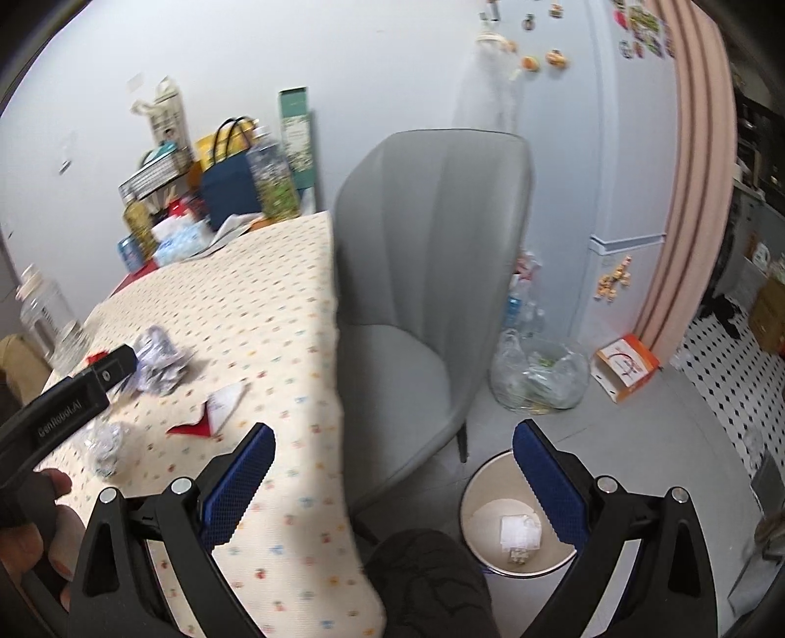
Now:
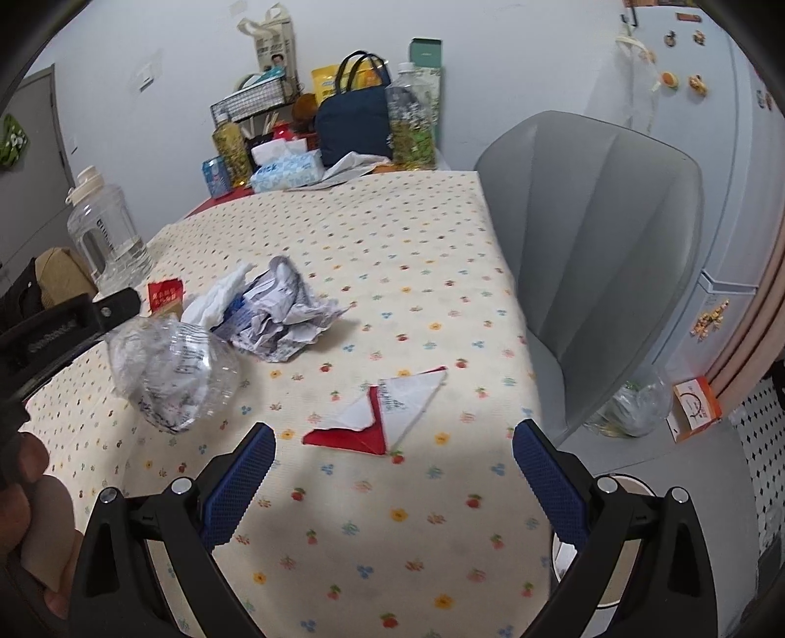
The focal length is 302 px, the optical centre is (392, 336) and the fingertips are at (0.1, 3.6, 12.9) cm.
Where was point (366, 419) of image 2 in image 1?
[200, 417]
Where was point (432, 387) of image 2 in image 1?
[238, 393]
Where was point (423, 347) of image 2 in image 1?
[242, 368]
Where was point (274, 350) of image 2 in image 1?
[161, 387]
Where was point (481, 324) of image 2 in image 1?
[282, 345]
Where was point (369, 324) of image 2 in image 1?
[215, 360]
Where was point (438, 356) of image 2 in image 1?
[249, 372]
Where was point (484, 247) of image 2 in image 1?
[307, 282]
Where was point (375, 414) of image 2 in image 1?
[205, 414]
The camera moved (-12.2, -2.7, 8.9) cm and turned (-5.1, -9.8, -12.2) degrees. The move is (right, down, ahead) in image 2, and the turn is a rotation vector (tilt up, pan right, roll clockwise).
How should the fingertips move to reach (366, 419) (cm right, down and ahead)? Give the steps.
Same point in image 1: (200, 417)
Lens distortion: too large to triangulate
Depth: about 15.8 cm
Right of the camera: about -1.4 cm
Down from the camera: about 4.5 cm
From the fingertips = (right, down, depth) - fingertips = (-1.4, 4.5, 15.8) - (0.1, 3.6, 12.9) = (-1.5, 0.9, 2.9) cm
Between the fingers? no
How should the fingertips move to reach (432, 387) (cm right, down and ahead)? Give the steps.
Same point in image 1: (238, 393)
Lens distortion: too large to triangulate
Depth: about 17.3 cm
Right of the camera = (x - centre x) * depth / focal length = (432 - 392) * 17.3 / 302 = 2.3 cm
Down from the camera = (y - centre y) * depth / focal length = (387 - 336) * 17.3 / 302 = 2.9 cm
From the fingertips = (right, down, depth) - fingertips = (2.3, 2.9, 17.3) - (0.1, 3.6, 12.9) = (2.2, -0.7, 4.4) cm
Between the fingers? no
